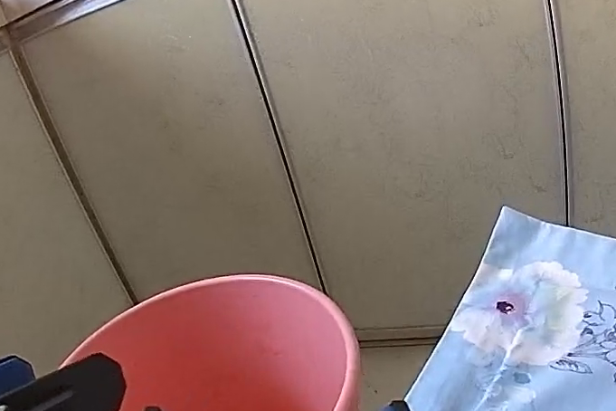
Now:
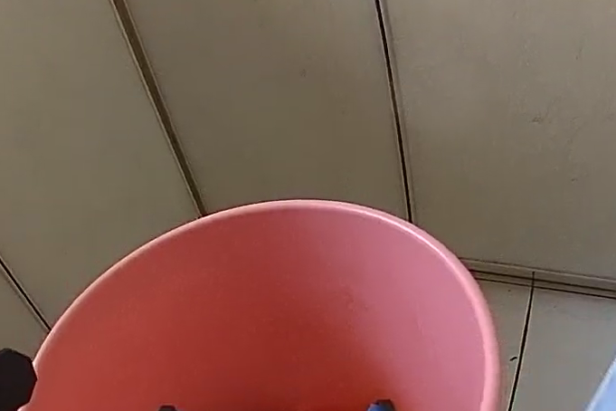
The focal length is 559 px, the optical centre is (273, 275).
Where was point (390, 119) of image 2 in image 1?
[295, 215]
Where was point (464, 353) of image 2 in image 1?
[339, 357]
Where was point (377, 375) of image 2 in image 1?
[296, 403]
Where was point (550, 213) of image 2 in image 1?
[446, 271]
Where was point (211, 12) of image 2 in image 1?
[134, 142]
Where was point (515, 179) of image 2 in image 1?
[409, 248]
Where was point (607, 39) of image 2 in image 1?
[464, 113]
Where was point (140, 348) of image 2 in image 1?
hidden
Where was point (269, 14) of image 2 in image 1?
[183, 138]
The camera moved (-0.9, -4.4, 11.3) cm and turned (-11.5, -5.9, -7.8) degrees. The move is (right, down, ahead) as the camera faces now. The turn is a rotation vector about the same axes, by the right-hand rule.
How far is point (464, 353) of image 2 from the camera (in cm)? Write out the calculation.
Match in image 1: (339, 357)
Lens distortion: too large to triangulate
Depth ≈ 23.3 cm
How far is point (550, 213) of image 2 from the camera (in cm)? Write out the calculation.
Match in image 1: (446, 271)
Lens distortion: too large to triangulate
Depth ≈ 68.4 cm
